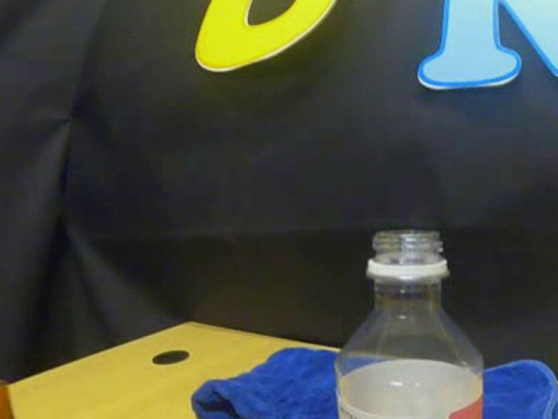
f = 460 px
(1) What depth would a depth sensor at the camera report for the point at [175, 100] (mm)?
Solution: 838
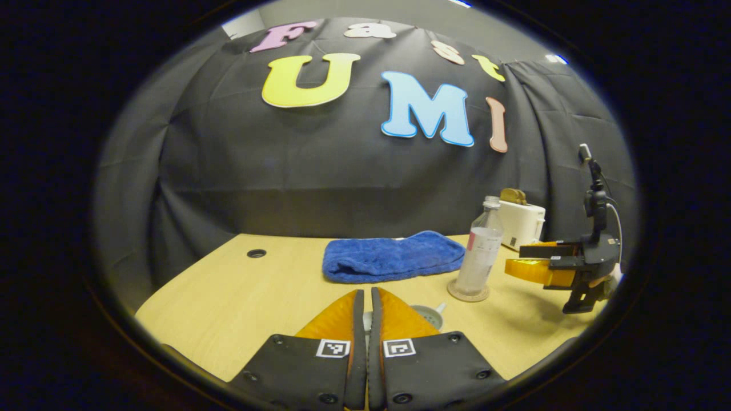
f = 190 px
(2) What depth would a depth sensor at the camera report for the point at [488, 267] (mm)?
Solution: 262
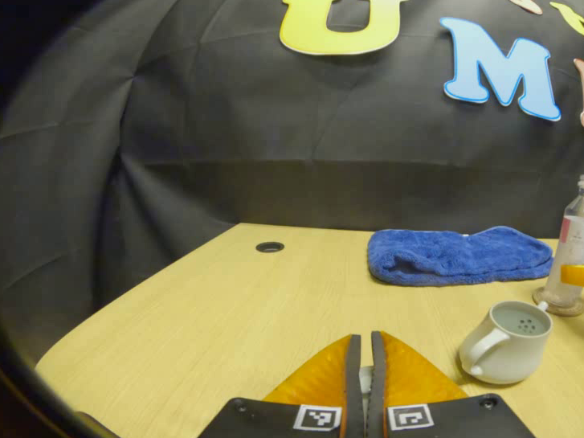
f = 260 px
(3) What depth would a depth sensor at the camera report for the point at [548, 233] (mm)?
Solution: 467
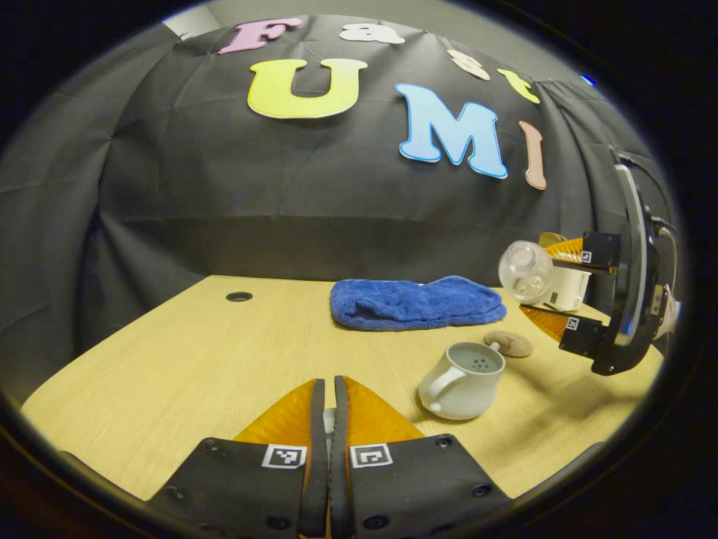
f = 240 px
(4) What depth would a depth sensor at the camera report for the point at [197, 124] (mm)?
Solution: 407
